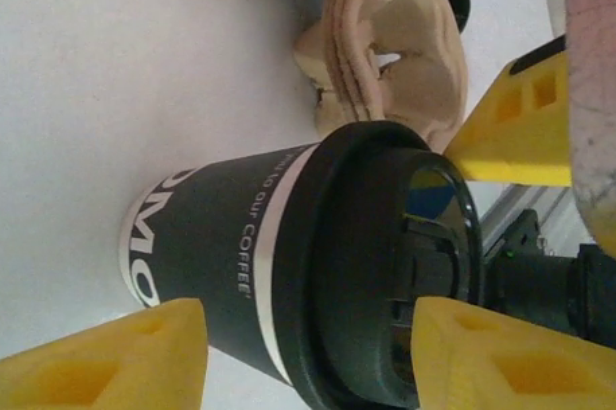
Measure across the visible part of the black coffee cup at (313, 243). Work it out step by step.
Physical size ≈ 8.0 cm
Endpoints: (241, 359), (388, 123)
Size in pixels = √((388 - 241)² + (359 - 123)²) = 278 px
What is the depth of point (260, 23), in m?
0.277
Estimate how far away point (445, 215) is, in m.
0.160
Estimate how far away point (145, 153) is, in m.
0.222
